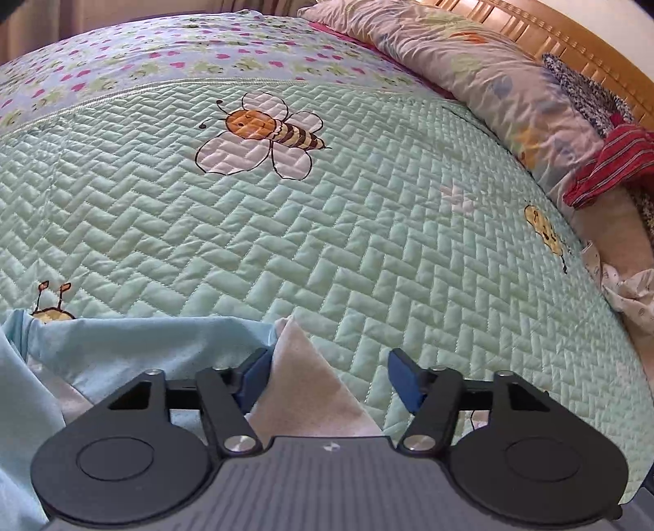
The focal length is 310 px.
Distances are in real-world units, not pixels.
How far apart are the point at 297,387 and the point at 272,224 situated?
5.00 inches

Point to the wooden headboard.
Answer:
[551,36]

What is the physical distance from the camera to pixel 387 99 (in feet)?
1.495

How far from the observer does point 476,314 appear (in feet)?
0.775

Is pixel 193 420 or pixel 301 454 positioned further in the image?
pixel 193 420

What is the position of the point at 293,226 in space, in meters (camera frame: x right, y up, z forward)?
(-0.029, 0.041, 0.230)

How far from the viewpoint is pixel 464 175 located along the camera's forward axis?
371 mm

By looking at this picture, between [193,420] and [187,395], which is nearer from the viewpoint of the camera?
[187,395]

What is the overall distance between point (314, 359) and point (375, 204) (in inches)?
6.55

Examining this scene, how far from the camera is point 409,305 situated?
0.220 m

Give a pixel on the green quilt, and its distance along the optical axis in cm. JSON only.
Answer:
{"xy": [285, 228], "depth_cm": 22.8}

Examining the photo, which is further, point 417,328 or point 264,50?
point 264,50

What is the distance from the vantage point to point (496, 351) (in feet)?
0.725

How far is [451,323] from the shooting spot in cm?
22.2

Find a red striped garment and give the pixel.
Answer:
(609,163)

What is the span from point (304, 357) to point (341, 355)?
0.030 metres

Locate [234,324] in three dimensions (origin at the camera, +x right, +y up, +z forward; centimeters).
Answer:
(-5.5, -2.5, 16.7)

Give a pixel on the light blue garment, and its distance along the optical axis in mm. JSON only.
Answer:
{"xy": [122, 347], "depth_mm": 140}

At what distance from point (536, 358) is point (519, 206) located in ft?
0.846

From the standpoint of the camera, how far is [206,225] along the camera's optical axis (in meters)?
0.208

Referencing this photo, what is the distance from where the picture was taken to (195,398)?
0.086 m
